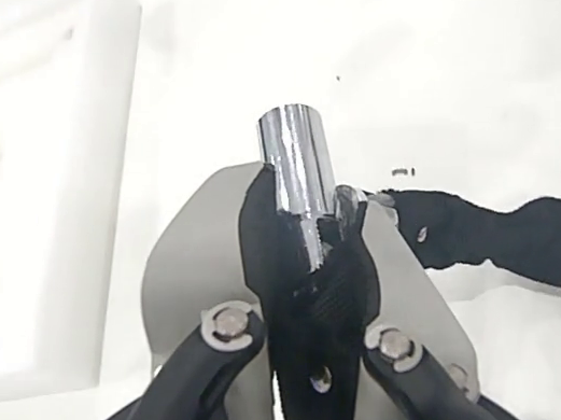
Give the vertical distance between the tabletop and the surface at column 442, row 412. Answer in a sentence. Measured up from the tabletop, the surface at column 442, row 412 is at 144 mm.
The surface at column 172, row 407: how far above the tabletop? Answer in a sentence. Measured up from the tabletop, the surface at column 172, row 407 is at 162 mm.
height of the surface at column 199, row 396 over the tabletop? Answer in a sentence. Measured up from the tabletop, the surface at column 199, row 396 is at 159 mm.
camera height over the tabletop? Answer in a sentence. The lens's height over the tabletop is 227 mm.
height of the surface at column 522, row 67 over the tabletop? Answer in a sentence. Measured up from the tabletop, the surface at column 522, row 67 is at 0 mm.
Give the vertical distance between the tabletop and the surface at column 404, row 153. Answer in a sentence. The surface at column 404, row 153 is 0 mm above the tabletop.
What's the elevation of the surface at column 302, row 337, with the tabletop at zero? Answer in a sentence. Relative to the tabletop, the height of the surface at column 302, row 337 is 127 mm.
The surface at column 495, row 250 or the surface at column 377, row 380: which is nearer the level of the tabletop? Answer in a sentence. The one that's lower is the surface at column 495, row 250.
